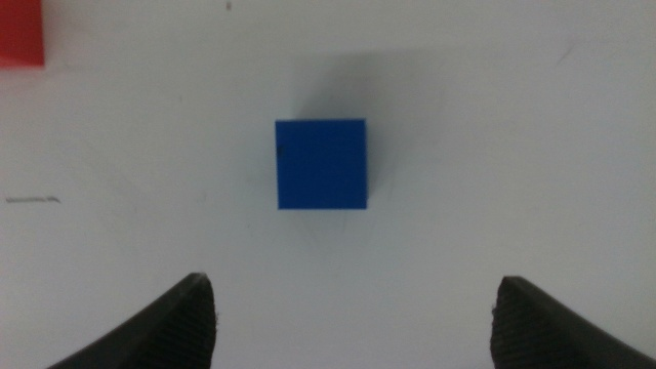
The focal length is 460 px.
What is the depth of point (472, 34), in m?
0.293
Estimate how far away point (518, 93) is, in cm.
29.3
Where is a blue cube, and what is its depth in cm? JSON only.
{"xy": [320, 163], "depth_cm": 26.3}
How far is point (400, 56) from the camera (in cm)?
29.9
